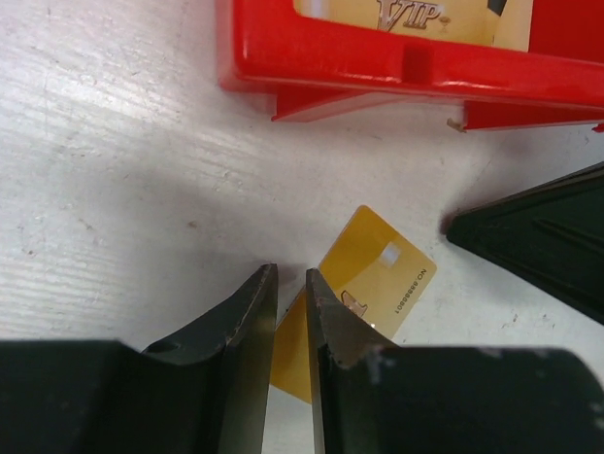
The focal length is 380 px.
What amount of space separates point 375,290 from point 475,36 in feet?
0.38

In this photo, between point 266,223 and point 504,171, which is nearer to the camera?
point 266,223

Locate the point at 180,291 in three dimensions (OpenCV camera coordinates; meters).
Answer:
(-0.045, 0.024, 0.142)

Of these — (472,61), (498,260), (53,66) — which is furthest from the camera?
(498,260)

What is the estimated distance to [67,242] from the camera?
0.13m

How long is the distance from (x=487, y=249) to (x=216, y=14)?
0.14 metres

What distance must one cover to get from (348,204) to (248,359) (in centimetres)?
9.3

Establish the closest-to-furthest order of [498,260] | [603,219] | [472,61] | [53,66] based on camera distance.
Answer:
[472,61] → [53,66] → [603,219] → [498,260]

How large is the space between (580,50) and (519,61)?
11.0 cm

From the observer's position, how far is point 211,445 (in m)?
0.06

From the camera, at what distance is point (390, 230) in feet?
0.56

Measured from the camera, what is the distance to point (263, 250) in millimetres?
151

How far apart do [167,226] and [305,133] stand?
0.06 m

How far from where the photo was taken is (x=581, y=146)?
20.8cm

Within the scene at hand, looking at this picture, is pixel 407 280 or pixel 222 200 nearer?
pixel 222 200

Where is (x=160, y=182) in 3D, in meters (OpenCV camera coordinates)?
(-0.049, -0.016, 0.134)

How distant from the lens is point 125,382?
1.37 inches

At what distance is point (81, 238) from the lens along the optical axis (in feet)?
0.42

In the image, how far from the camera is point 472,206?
0.19m

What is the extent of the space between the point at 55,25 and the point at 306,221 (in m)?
0.10

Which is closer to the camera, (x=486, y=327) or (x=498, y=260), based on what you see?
(x=498, y=260)

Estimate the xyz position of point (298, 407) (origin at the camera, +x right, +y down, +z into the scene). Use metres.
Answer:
(-0.001, 0.081, 0.169)

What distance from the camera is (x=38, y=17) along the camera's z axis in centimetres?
11.4
